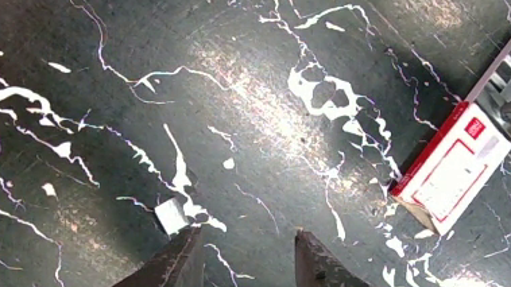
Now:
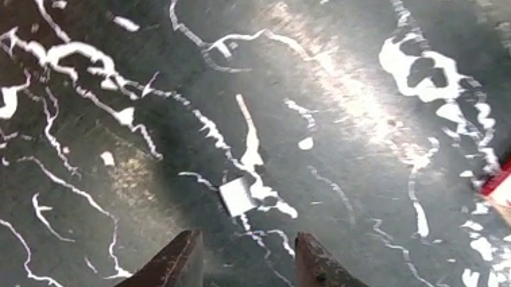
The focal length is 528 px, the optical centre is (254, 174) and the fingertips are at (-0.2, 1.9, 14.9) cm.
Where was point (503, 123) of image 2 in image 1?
[399, 134]
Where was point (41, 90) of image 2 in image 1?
out of view
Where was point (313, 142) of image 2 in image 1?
[235, 161]
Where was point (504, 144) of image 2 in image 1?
[403, 152]
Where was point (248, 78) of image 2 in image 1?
[173, 109]
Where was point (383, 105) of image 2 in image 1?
[294, 125]
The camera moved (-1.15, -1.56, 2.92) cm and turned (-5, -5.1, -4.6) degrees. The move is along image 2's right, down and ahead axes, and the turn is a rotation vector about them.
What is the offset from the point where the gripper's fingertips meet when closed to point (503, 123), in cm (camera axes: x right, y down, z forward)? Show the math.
Same point in image 1: (399, 134)
Lens distortion: small
With the camera's turn undone = (399, 134) rotated by (5, 5.1, 4.6) degrees = (457, 100)
Disparity in x = 457 - 503 = -46 px
Pixels from centre = 457 - 254 = 203 px
Depth = (focal length * move right - pixels from centre * move ahead) / disparity = (528 * (-1.15) - 203 * 2.92) / (-46) = (-607.2 - 592.76) / (-46) = -1199.96 / (-46) = 26.1 cm
Right of the camera = (x - centre x) * depth / focal length = (503 - 254) * 26.1 / 528 = 12.3 cm
Down from the camera = (y - centre y) * depth / focal length = (123 - 174) * 26.1 / 528 = -2.5 cm
From the fingertips = (right, down, depth) - fingertips = (12.3, -2.5, 26.1) - (-0.2, 1.9, 14.9) = (12.5, -4.4, 11.2) cm
Would the fingertips close on that exact spot? no
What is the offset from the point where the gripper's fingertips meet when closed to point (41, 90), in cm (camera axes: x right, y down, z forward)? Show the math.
Same point in image 1: out of view, so can't triangulate
Depth by eye ~ 22.5 cm
Right of the camera = (x - centre x) * depth / focal length = (41 - 254) * 22.5 / 528 = -9.1 cm
Down from the camera = (y - centre y) * depth / focal length = (90 - 174) * 22.5 / 528 = -3.6 cm
From the fingertips = (right, down, depth) - fingertips = (-9.1, -3.6, 22.5) - (-0.2, 1.9, 14.9) = (-8.9, -5.5, 7.6) cm
Would the fingertips close on that exact spot? no
